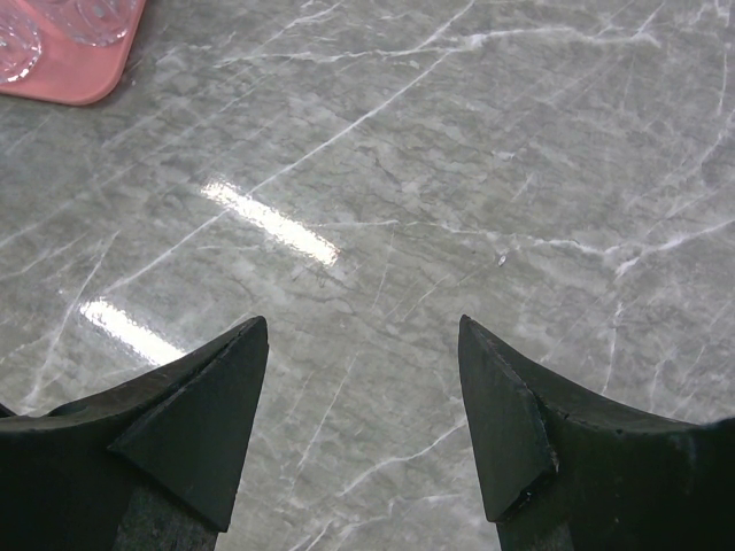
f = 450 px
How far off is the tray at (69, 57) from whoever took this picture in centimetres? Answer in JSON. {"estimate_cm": 37.0}
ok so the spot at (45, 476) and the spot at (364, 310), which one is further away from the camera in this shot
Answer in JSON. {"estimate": "spot at (364, 310)"}
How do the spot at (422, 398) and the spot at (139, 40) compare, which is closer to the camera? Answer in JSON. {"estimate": "spot at (422, 398)"}
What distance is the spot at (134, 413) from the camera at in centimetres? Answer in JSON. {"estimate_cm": 7.3}
